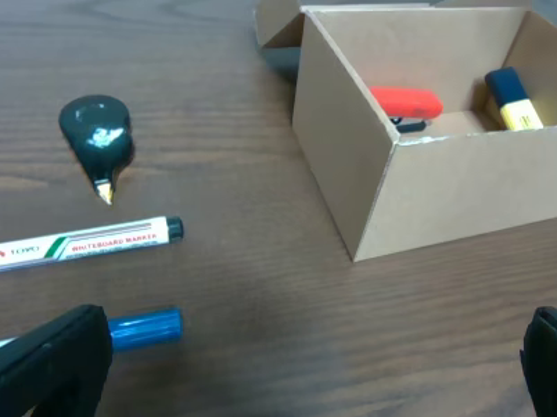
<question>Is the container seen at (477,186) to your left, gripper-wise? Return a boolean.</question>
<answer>False</answer>
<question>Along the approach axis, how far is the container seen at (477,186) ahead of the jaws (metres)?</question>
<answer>The approach-axis offset between the TCP and the container seen at (477,186) is 0.158 m.</answer>
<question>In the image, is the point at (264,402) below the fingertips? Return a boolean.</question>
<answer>True.</answer>
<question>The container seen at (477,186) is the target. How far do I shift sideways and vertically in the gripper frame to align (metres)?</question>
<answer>In the gripper's own frame, pointing the fingers straight at the container seen at (477,186) calls for a shift of 0.094 m right and 0.048 m down.</answer>
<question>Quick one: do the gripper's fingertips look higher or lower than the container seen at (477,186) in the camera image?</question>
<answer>The gripper's fingertips are lower in the camera image.</answer>
